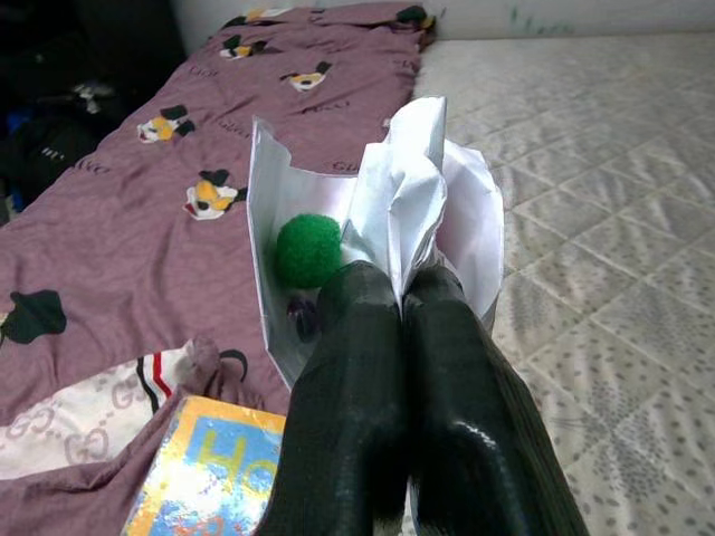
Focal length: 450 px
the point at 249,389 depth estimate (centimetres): 47
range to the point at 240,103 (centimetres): 100
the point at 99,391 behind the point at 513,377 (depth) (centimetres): 39
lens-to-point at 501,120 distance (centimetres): 89
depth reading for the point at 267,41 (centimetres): 123
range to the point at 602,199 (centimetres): 68
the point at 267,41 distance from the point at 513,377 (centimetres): 134
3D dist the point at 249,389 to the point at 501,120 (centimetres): 71
